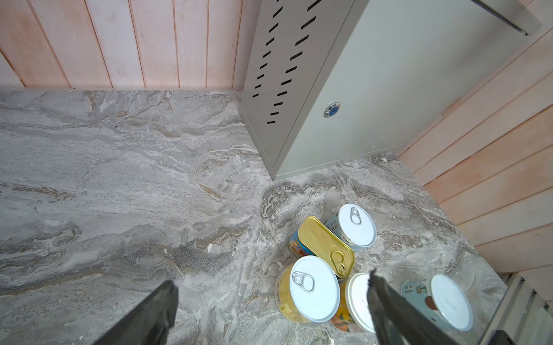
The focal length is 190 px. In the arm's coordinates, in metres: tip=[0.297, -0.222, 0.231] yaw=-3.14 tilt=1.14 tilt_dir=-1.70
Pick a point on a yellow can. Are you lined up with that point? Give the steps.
Yellow can: at (311, 288)
Spot straight below the gripper: (222, 321)
Offset right in the picture: about 0.107 m
Offset up in the picture: about 0.032 m
Picture right, in the arm's axes = (cos(yaw), sin(yaw)) = (cos(-3.14), sin(-3.14)) = (-1.000, -0.002)
Picture up, in the arm's axes = (-sin(yaw), cos(yaw)) = (0.002, -1.000)
Move = offset right * picture right + offset up * picture up = 0.107 * (-1.000, -0.002) + 0.032 * (0.002, -1.000) = (-0.107, -0.032) m
New position = tip + move = (0.297, -0.222) + (-0.107, -0.032) = (0.190, -0.254) m
Distance to move = sqrt((-0.107)^2 + (-0.032)^2) = 0.112 m
Lined up (within 0.02 m)? 0.112 >= 0.02, so no
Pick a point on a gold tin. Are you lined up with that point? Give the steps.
Gold tin: at (325, 244)
Spot straight below the gripper: (222, 321)
Offset right in the picture: about 0.146 m
Offset up in the picture: about 0.095 m
Picture right, in the arm's axes = (cos(yaw), sin(yaw)) = (cos(-3.14), sin(-3.14)) = (-1.000, -0.002)
Picture up, in the arm's axes = (-sin(yaw), cos(yaw)) = (0.002, -1.000)
Move = offset right * picture right + offset up * picture up = 0.146 * (-1.000, -0.002) + 0.095 * (0.002, -1.000) = (-0.146, -0.095) m
New position = tip + move = (0.297, -0.222) + (-0.146, -0.095) = (0.151, -0.317) m
Distance to move = sqrt((-0.146)^2 + (-0.095)^2) = 0.174 m
Lined up (within 0.02 m)? 0.174 >= 0.02, so no
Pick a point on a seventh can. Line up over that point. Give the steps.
Seventh can: at (446, 298)
Spot straight below the gripper: (222, 321)
Offset right in the picture: about 0.351 m
Offset up in the picture: about 0.028 m
Picture right, in the arm's axes = (cos(yaw), sin(yaw)) = (cos(-3.14), sin(-3.14)) = (-1.000, -0.002)
Picture up, in the arm's axes = (-sin(yaw), cos(yaw)) = (0.002, -1.000)
Move = offset right * picture right + offset up * picture up = 0.351 * (-1.000, -0.002) + 0.028 * (0.002, -1.000) = (-0.351, -0.029) m
New position = tip + move = (0.297, -0.222) + (-0.351, -0.029) = (-0.054, -0.251) m
Distance to move = sqrt((-0.351)^2 + (-0.029)^2) = 0.352 m
Already lined up (within 0.02 m)? 0.352 >= 0.02, so no
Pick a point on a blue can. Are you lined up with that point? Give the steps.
Blue can: at (356, 223)
Spot straight below the gripper: (222, 321)
Offset right in the picture: about 0.207 m
Offset up in the picture: about 0.132 m
Picture right, in the arm's axes = (cos(yaw), sin(yaw)) = (cos(-3.14), sin(-3.14)) = (-1.000, -0.002)
Picture up, in the arm's axes = (-sin(yaw), cos(yaw)) = (0.002, -1.000)
Move = offset right * picture right + offset up * picture up = 0.207 * (-1.000, -0.002) + 0.132 * (0.002, -1.000) = (-0.207, -0.132) m
New position = tip + move = (0.297, -0.222) + (-0.207, -0.132) = (0.090, -0.354) m
Distance to move = sqrt((-0.207)^2 + (-0.132)^2) = 0.246 m
Lined up (within 0.02 m)? 0.246 >= 0.02, so no
